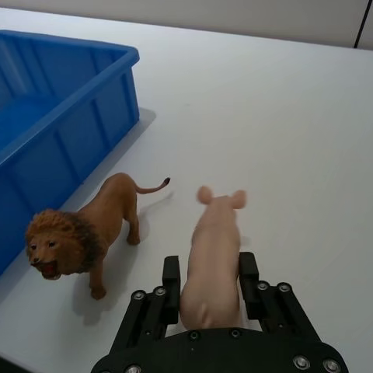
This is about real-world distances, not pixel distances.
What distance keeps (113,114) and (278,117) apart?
0.170 m

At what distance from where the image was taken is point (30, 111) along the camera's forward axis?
1.145 ft

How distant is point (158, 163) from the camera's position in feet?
0.926

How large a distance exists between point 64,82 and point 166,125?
126 millimetres

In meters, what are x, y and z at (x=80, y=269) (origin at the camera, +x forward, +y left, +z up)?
(0.161, 0.055, -0.043)

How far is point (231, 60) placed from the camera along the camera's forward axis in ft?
1.395

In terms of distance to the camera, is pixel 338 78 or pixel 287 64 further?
pixel 287 64

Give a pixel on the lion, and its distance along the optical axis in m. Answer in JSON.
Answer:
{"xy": [89, 229], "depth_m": 0.163}

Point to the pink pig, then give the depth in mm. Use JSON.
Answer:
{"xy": [214, 248], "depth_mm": 163}

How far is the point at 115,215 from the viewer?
0.628 ft

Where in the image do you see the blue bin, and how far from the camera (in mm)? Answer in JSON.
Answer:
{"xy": [69, 50], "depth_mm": 313}

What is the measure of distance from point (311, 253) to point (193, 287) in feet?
0.338

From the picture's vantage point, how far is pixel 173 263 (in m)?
0.163

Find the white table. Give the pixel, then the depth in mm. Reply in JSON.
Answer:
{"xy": [325, 117], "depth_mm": 320}

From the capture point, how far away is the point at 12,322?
18.9 cm

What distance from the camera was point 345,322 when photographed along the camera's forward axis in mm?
177

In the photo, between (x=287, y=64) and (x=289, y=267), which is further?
(x=287, y=64)

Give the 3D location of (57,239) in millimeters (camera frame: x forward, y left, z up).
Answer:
(148, 61, -25)

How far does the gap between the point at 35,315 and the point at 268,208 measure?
0.176 meters

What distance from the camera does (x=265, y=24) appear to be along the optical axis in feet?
1.547

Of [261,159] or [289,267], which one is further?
[261,159]
